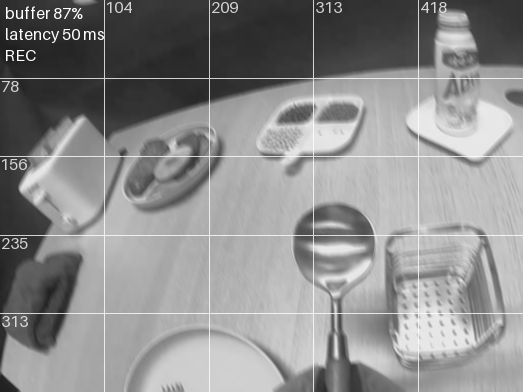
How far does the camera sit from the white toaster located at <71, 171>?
0.535 metres
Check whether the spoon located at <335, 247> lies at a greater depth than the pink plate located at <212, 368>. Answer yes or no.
no
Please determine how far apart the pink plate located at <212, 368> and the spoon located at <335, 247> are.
0.243 metres
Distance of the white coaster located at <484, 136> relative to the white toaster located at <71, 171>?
0.698 metres
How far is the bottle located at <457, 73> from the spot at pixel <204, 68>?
0.564 metres
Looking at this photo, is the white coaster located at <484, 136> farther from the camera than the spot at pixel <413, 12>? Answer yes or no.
no
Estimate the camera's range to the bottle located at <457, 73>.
0.340 metres
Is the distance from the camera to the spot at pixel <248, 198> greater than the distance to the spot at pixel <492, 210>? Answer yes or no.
yes
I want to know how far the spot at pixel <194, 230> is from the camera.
0.476 metres
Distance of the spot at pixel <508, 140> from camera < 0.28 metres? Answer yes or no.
no
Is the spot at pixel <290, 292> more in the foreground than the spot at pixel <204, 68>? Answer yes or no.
yes
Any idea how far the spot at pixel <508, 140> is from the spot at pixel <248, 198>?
0.405 metres
